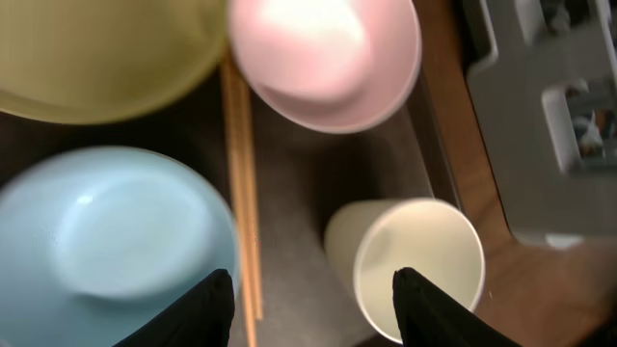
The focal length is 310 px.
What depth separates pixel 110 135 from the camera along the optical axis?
19.8 cm

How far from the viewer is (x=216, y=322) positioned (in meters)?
0.08

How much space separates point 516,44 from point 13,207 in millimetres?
326

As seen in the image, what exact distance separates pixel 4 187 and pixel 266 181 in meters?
0.15

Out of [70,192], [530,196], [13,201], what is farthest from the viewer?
[530,196]

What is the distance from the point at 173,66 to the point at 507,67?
0.24 metres

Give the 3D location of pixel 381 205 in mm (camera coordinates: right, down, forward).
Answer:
(41, 18, 183)

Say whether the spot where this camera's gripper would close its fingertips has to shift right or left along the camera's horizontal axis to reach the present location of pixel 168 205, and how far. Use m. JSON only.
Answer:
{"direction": "left", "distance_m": 0.092}

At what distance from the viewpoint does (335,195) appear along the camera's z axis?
24.0 cm

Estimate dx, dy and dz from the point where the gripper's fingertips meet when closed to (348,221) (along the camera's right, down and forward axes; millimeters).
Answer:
(25, -4, 103)

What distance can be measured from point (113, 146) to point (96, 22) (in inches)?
3.11

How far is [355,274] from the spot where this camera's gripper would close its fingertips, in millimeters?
65

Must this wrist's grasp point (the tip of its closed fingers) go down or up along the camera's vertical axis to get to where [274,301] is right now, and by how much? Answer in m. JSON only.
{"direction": "down", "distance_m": 0.059}

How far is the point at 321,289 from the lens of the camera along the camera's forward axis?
238mm

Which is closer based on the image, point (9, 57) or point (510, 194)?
point (9, 57)

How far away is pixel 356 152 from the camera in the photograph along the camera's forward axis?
0.801ft

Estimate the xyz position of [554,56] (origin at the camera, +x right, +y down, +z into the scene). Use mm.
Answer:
(163, -79, 207)

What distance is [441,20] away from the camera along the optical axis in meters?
0.27

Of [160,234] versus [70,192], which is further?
[160,234]

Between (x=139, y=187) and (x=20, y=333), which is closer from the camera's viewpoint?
(x=20, y=333)

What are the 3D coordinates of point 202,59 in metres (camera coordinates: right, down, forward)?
(-0.070, -0.075, 0.203)

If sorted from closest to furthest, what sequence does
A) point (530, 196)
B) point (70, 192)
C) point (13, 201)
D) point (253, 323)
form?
1. point (13, 201)
2. point (70, 192)
3. point (253, 323)
4. point (530, 196)

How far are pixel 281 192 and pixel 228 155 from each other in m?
0.05

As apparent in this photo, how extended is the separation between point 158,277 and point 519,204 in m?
0.29

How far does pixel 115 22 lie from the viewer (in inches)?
7.81

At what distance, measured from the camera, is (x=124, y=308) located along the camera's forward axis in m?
0.20

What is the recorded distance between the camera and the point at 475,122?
278 millimetres
